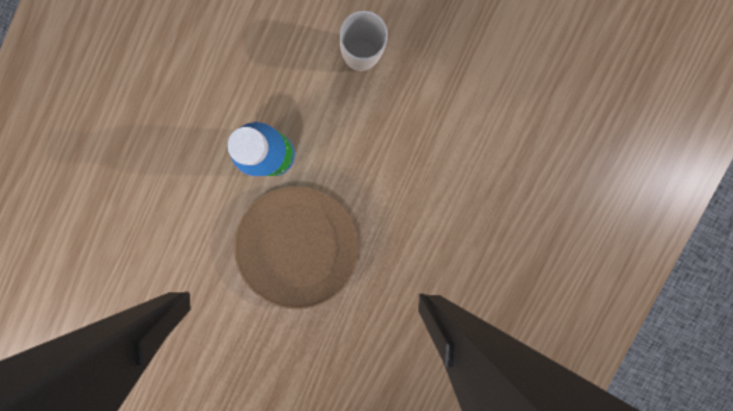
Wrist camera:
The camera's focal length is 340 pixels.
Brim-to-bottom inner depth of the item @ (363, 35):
49mm
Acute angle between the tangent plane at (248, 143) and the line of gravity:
90 degrees
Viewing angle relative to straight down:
6 degrees
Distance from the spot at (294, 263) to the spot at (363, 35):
260mm
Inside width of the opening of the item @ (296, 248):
132mm
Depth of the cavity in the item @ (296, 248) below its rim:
14mm
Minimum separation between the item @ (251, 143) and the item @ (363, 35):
98mm
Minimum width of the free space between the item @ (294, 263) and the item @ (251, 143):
14mm
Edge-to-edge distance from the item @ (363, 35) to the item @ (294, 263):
133mm
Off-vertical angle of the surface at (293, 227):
90 degrees
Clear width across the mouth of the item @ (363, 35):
42mm
